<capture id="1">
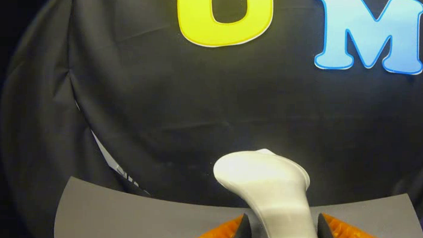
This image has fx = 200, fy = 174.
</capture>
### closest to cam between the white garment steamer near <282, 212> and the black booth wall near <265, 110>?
The white garment steamer.

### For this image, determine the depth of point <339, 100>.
523mm.

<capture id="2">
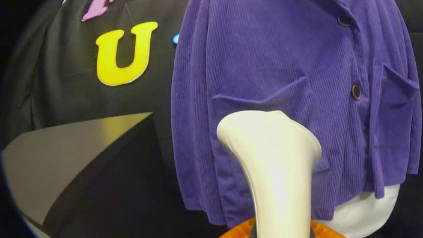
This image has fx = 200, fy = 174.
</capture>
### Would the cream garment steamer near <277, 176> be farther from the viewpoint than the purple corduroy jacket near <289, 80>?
No.

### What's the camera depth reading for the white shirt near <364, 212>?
249mm.

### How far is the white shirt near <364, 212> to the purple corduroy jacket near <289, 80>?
321mm.

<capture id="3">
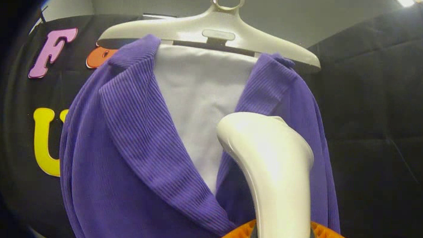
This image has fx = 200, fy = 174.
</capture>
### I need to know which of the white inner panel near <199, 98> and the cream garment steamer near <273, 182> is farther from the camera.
The white inner panel.

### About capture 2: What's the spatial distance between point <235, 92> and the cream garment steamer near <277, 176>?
152mm.

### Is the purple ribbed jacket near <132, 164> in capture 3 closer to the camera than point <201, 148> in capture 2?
Yes.

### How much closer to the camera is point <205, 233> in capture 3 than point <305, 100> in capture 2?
65mm.

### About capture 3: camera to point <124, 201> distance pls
179mm.

